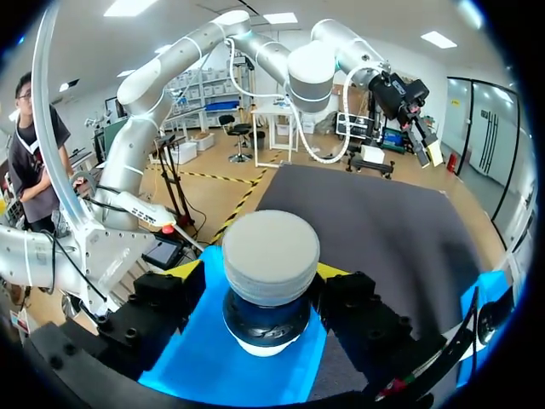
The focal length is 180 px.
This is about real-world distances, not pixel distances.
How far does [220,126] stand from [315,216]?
13.939 ft

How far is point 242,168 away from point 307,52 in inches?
81.09

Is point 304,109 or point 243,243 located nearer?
point 243,243

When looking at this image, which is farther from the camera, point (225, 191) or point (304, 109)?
point (225, 191)

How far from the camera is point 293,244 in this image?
70 mm

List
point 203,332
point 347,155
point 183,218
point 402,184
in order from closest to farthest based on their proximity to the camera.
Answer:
point 203,332, point 402,184, point 183,218, point 347,155

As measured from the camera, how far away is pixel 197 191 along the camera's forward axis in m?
1.901

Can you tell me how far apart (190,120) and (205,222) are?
351.2cm

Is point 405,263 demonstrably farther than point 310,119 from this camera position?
No

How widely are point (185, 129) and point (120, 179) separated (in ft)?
11.446

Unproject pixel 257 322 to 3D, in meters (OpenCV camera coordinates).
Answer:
(-0.002, 0.063, 0.077)

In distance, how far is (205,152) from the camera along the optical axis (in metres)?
2.888

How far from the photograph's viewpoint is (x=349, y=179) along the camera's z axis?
50.8 cm

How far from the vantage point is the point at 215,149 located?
294.7 centimetres

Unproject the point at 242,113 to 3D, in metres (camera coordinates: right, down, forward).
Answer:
(-0.441, -1.878, 3.627)

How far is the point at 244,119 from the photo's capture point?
3.669m

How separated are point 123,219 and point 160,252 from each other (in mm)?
528

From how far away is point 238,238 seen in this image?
73 mm

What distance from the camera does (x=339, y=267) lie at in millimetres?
273

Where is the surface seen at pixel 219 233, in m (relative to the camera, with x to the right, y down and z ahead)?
(-0.338, 0.271, 1.372)

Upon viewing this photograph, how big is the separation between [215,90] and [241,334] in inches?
183.46

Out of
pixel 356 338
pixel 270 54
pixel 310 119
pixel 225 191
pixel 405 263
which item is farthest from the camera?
pixel 310 119

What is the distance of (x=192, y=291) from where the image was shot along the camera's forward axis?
8.5 centimetres
